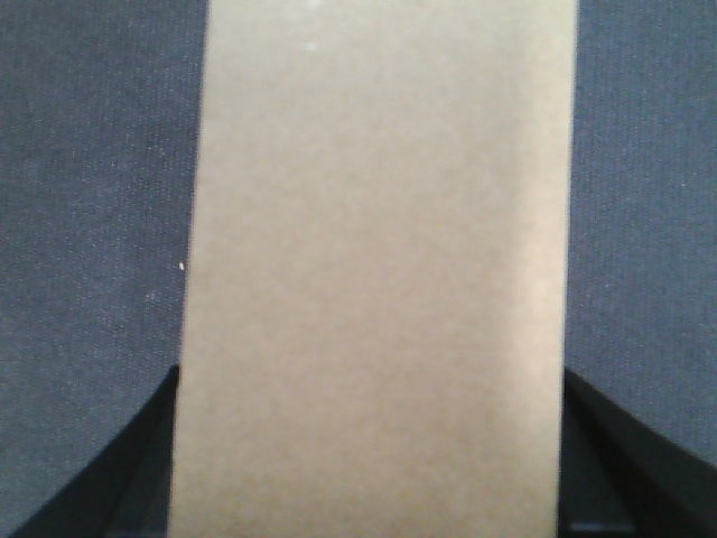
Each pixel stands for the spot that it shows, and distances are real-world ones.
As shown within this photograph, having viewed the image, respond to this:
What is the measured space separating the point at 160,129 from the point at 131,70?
2.9cm

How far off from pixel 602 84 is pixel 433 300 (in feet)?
0.623

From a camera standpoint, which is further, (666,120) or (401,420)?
(666,120)

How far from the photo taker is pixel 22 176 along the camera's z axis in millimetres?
238

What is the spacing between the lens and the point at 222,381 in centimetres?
7.5

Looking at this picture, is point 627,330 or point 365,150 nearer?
point 365,150

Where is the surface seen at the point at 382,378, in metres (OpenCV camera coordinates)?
(0.003, 0.017, 0.074)

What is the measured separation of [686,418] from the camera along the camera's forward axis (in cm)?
21.4

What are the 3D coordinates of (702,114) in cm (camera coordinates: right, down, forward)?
(13.7, -5.4, 22.2)

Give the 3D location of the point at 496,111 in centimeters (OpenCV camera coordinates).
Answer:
(1.9, -1.9, 7.6)

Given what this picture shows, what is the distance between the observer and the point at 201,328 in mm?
76

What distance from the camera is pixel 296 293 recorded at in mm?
75

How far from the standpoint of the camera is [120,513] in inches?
2.87

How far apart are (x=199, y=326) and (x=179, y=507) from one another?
0.076 feet

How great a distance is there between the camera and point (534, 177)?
2.99 inches

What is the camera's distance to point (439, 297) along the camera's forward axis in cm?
7.4

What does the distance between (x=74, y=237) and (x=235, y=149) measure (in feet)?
0.615

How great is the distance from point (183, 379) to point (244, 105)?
0.126ft

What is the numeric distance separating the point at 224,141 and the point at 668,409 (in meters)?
0.209

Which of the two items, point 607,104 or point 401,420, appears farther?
point 607,104

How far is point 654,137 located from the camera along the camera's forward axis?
222mm
